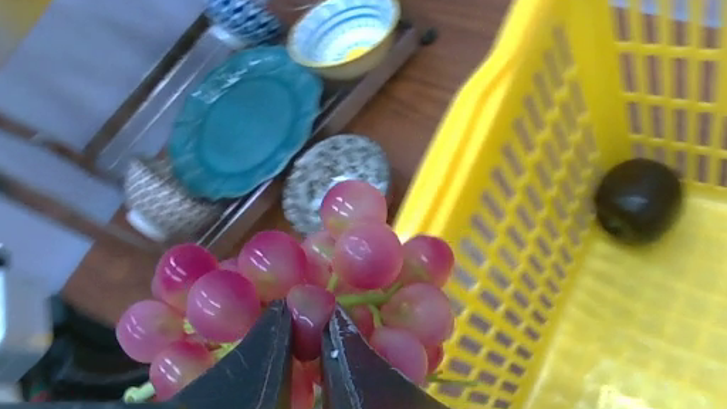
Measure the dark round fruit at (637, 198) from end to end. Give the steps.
True size ≈ 6.3 cm
Endpoints: (617, 240), (656, 162)
Size in pixels = √((656 − 617)² + (240 − 162)²) = 87 px
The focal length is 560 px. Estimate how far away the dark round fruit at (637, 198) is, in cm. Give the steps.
Depth = focal length × true size ÷ size in pixels = 560 × 6.3 ÷ 87 = 40.6 cm
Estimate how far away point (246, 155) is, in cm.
63.5
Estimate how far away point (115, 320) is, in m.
0.724
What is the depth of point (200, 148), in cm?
67.1
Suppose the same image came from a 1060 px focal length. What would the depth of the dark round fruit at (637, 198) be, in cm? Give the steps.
Depth = focal length × true size ÷ size in pixels = 1060 × 6.3 ÷ 87 = 76.8 cm
